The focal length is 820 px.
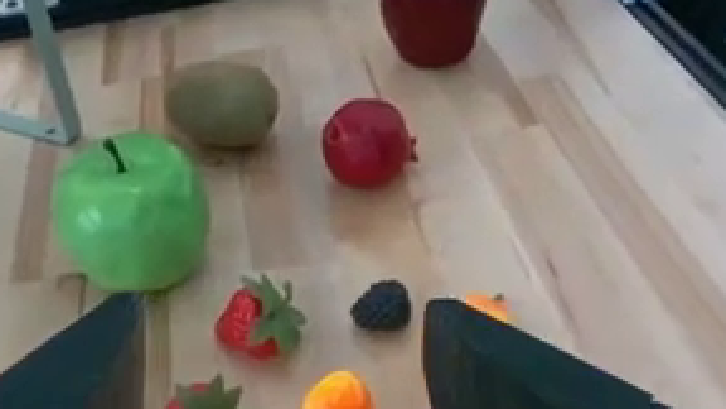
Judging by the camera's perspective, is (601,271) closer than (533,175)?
Yes

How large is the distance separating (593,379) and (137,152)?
12.90 inches

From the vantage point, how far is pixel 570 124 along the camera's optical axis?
0.494 m

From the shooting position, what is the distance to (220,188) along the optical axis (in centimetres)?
46.5

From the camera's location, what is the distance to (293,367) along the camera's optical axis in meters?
0.369

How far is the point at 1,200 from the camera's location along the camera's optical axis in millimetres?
465

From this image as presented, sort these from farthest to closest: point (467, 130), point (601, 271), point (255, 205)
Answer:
point (467, 130), point (255, 205), point (601, 271)

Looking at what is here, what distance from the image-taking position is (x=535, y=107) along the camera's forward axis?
0.509m

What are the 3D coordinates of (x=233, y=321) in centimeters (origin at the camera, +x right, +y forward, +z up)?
(-6.0, 36.8, -5.3)

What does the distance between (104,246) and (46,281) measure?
70 mm

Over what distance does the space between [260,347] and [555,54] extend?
298 millimetres

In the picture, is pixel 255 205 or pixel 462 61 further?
pixel 462 61

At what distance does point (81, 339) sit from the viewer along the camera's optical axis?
8.6cm

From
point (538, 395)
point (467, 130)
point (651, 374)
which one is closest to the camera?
point (538, 395)

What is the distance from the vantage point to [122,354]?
0.277ft

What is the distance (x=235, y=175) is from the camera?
1.549ft

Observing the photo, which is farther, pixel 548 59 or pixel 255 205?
pixel 548 59

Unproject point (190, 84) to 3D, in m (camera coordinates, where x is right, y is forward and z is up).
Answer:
(-0.103, 0.473, 0.071)

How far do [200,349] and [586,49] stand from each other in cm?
32.5

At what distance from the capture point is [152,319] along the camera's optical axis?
0.391m

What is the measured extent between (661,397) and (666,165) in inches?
5.95

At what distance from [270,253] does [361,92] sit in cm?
15.2

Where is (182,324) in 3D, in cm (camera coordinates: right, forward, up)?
(-8.8, 38.9, -5.8)
